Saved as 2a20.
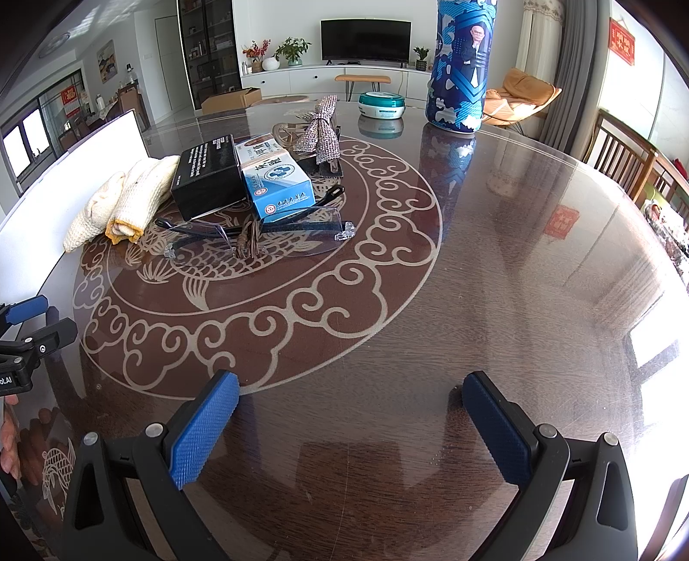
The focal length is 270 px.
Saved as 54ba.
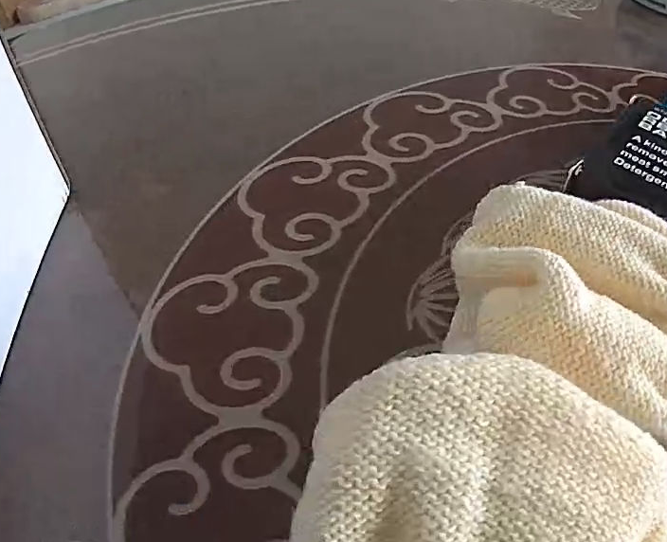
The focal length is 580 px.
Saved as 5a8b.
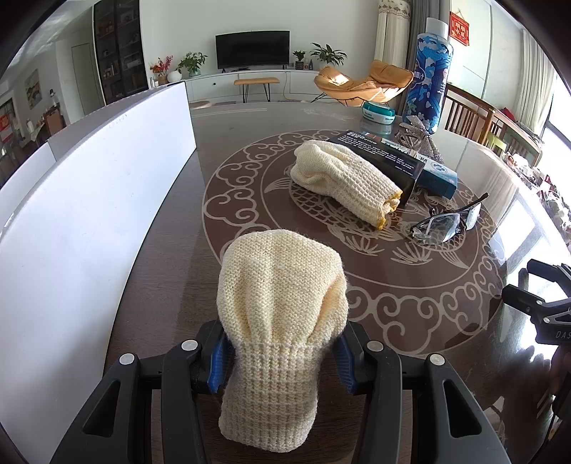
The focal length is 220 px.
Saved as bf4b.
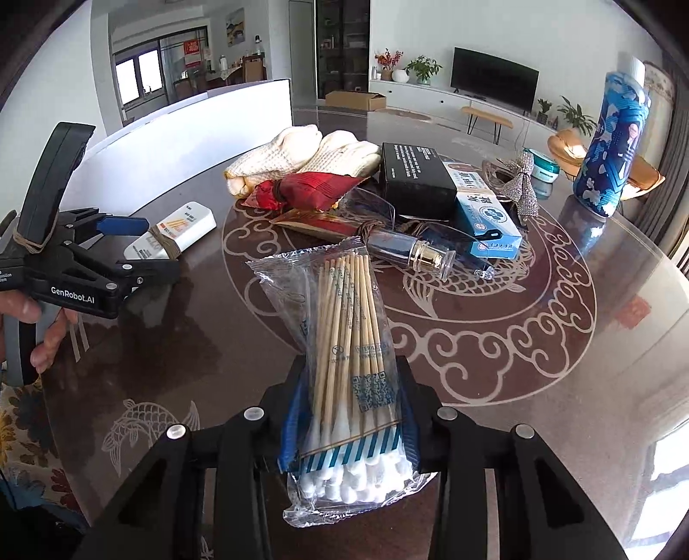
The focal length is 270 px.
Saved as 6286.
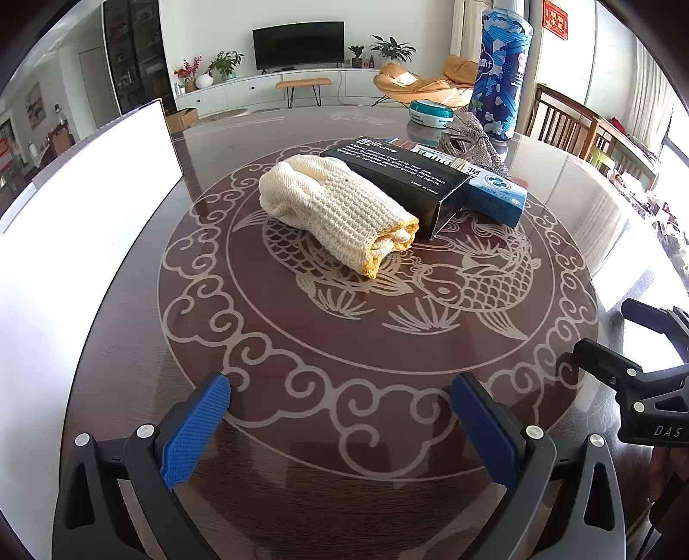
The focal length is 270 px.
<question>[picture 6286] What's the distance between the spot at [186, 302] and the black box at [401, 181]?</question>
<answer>6.0 inches</answer>
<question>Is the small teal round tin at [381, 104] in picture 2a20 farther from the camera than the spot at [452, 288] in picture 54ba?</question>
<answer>yes</answer>
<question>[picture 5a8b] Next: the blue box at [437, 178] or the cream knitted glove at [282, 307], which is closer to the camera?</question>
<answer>the cream knitted glove</answer>
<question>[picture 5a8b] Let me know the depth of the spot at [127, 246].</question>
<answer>5.5 inches</answer>
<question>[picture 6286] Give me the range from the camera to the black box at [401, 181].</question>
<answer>6.1 inches</answer>
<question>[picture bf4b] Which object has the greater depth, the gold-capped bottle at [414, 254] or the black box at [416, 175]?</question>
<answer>the black box</answer>
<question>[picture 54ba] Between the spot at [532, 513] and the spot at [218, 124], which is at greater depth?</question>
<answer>the spot at [218, 124]</answer>
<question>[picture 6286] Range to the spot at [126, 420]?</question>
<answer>3.9 inches</answer>
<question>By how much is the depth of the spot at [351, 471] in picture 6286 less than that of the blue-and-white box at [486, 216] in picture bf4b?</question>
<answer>3.3 inches</answer>
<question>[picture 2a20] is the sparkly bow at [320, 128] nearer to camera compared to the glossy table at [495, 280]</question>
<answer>no</answer>
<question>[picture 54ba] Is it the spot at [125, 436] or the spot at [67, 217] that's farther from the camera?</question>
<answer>the spot at [67, 217]</answer>
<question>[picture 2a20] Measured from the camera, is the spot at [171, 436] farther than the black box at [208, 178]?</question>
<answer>no</answer>
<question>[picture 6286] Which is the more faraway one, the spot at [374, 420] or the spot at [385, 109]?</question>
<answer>the spot at [385, 109]</answer>
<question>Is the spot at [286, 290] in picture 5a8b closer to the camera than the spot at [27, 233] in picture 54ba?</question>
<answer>yes</answer>
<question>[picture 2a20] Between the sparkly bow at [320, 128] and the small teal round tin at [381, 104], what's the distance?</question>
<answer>7.7 inches</answer>
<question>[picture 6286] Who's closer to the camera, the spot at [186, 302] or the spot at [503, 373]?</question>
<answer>the spot at [503, 373]</answer>
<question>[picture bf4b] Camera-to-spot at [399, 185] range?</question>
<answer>7.4 inches</answer>
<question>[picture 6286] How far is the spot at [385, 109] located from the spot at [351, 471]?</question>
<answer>20.2 inches</answer>
